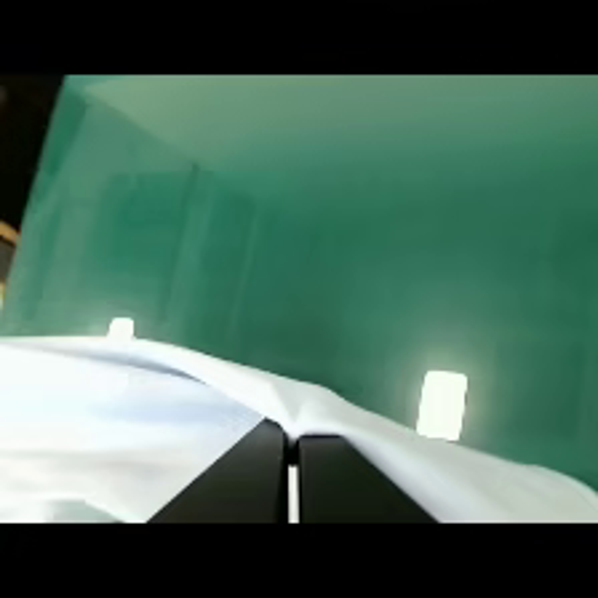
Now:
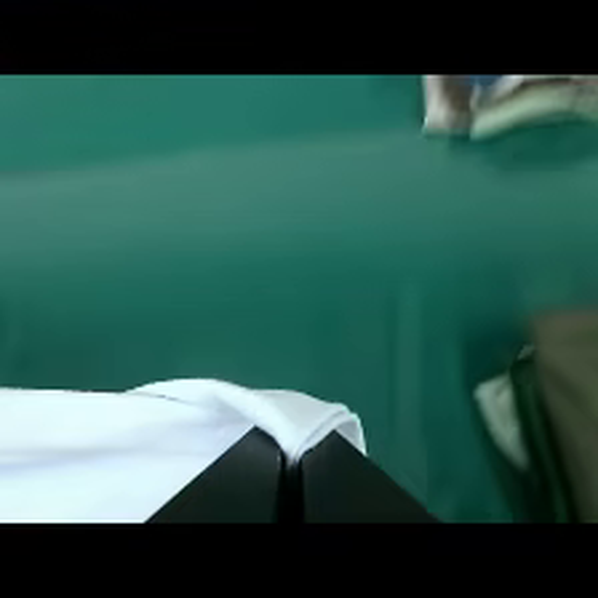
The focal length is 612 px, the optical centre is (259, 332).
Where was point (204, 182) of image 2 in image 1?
out of view
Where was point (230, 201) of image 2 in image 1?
out of view
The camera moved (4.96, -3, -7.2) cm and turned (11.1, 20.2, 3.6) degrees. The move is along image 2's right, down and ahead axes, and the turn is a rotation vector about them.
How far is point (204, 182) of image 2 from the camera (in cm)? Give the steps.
Same point in image 1: out of view, so can't triangulate
Estimated depth ≈ 68.7 cm
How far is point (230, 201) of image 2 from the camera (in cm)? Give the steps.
Same point in image 1: out of view, so can't triangulate
Estimated depth ≈ 67.4 cm
